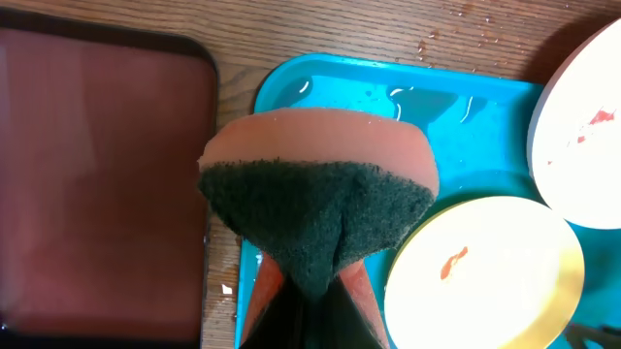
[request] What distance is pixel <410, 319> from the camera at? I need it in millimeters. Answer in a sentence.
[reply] From the viewpoint of this photo, pixel <410, 319> is 302 millimeters away.
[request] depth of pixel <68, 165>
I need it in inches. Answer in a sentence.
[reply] Seen from the camera, pixel <68, 165> lies at a depth of 9.9 inches.
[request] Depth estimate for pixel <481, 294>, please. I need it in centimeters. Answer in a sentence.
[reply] Looking through the camera, pixel <481, 294> is about 30.4 centimeters away.
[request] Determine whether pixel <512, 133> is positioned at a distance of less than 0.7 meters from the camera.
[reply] Yes
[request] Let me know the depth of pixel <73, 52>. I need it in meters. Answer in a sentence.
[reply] The distance from the camera to pixel <73, 52> is 0.232 meters.
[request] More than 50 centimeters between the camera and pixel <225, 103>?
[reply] No
